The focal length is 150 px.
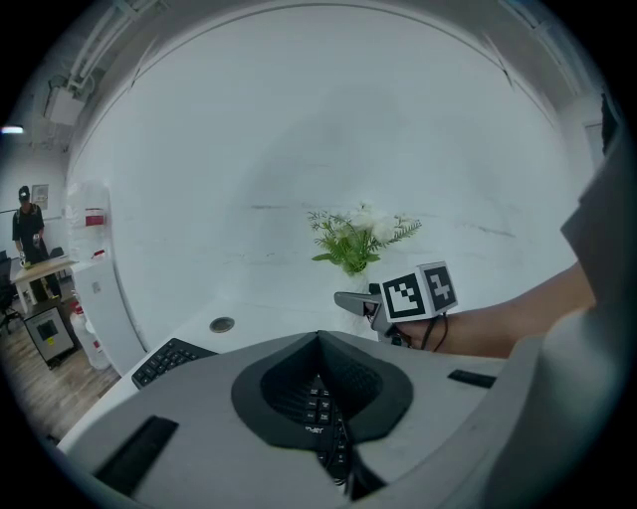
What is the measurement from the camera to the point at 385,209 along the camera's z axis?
380 millimetres

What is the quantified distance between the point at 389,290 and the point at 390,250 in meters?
0.24

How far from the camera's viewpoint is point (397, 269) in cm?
41.2

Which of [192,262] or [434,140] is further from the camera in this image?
[192,262]

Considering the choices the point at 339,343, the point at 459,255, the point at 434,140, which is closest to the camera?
the point at 339,343

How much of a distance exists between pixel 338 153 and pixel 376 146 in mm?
108

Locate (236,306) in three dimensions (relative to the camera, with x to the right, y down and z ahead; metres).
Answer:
(-0.284, 0.181, 0.463)

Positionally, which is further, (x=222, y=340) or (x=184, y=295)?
(x=184, y=295)

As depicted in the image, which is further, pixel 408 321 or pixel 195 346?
pixel 195 346

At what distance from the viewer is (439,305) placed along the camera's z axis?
0.15 meters

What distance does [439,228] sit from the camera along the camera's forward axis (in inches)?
14.87

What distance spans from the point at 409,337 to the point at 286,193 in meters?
0.42

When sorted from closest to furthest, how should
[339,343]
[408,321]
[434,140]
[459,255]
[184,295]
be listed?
1. [339,343]
2. [408,321]
3. [434,140]
4. [459,255]
5. [184,295]

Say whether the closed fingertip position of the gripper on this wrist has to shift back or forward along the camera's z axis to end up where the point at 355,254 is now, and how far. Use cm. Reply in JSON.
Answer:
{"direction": "forward", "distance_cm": 15.5}

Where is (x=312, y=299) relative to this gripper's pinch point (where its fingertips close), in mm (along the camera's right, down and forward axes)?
(-30, 85, 334)

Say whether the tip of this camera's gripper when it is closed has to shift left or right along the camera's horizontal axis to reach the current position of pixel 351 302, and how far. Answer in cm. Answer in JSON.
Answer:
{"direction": "right", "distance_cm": 5.1}

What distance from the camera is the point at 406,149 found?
0.34m

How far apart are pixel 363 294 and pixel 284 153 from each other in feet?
1.33

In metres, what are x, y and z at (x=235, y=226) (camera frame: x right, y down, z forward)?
(-0.252, -0.084, 0.413)

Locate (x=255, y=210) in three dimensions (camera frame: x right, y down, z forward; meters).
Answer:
(-0.182, -0.126, 0.401)

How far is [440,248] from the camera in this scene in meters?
0.39

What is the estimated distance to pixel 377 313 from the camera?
21.8 cm

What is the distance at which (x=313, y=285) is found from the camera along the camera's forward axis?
435 mm

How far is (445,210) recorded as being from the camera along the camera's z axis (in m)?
0.36

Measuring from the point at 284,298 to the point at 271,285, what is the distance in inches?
2.23

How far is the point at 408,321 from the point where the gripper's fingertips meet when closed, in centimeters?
15.3

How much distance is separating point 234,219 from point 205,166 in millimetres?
219
